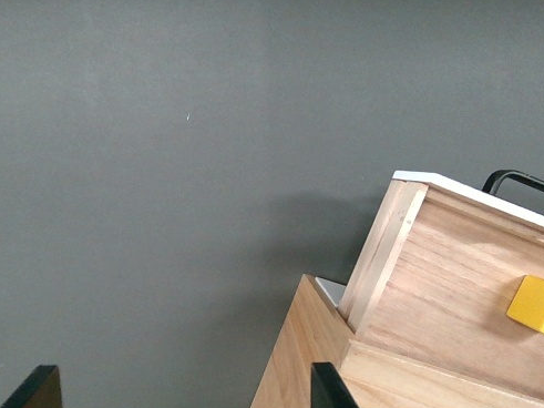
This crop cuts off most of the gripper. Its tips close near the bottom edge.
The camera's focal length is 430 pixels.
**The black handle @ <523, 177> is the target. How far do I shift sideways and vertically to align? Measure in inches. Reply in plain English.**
Centering the claw on the black handle @ <523, 177> means moving it 11.8 inches right and 3.5 inches up.

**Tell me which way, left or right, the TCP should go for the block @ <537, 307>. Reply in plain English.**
From the hand's current position, the block @ <537, 307> is to the right.

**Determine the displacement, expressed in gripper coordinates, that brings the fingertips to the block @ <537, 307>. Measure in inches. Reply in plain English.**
The fingertips will meet the block @ <537, 307> after a gripper-frame move of 12.9 inches right, 1.4 inches down and 9.9 inches forward.

